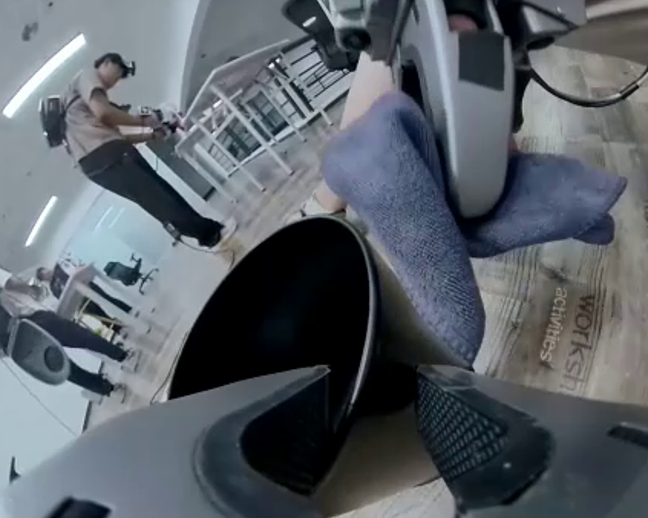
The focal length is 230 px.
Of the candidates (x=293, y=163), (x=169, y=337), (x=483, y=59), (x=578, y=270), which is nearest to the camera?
(x=483, y=59)

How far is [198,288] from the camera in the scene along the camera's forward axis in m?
1.337

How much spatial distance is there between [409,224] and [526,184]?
55mm

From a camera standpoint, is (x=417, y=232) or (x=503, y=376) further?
(x=503, y=376)

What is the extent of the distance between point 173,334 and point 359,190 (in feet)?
4.779

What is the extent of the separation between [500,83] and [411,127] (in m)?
0.038

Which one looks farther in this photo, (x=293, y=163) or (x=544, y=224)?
(x=293, y=163)

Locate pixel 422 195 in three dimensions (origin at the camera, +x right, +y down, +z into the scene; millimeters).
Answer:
(33, -22, 72)

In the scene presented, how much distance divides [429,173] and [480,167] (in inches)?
0.83

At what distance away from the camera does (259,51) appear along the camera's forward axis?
1155 mm

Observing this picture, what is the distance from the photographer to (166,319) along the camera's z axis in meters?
1.500

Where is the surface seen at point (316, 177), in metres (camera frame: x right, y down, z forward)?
(-0.049, -0.428, 1.185)

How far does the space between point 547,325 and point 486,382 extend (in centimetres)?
26.1

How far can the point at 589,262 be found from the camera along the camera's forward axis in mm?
191

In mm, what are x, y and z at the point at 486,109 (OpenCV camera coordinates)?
(55, -54, 60)

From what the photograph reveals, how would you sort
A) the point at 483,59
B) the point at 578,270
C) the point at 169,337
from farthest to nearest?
1. the point at 169,337
2. the point at 578,270
3. the point at 483,59

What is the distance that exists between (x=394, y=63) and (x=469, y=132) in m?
0.086

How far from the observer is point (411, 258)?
0.252ft

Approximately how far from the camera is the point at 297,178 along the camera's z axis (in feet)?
4.560

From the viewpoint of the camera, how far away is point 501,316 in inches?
9.87

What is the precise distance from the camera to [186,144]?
5.871 feet

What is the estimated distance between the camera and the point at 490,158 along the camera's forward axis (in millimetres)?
66

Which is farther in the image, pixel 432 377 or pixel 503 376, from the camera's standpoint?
pixel 503 376
